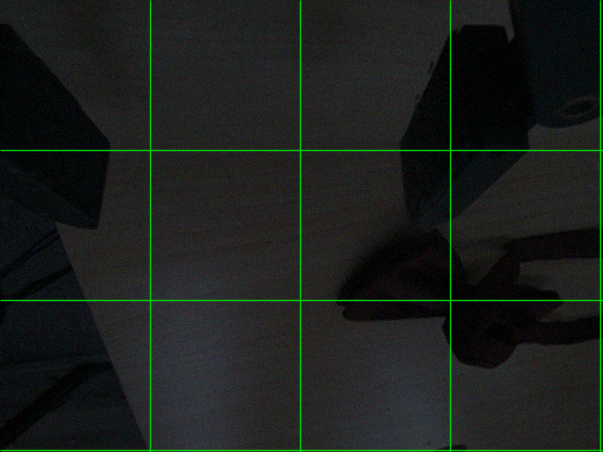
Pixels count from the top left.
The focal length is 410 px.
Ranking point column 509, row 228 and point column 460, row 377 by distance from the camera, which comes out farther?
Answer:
point column 460, row 377
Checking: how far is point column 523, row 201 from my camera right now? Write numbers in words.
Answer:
eighteen centimetres
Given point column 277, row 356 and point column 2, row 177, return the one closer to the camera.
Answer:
point column 2, row 177
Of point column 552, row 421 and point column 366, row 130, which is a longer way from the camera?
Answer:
point column 552, row 421
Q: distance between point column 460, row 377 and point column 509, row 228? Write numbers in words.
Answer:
fourteen centimetres
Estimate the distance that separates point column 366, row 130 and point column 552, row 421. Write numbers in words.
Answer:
thirty-eight centimetres
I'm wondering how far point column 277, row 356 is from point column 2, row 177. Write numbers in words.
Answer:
seventeen centimetres
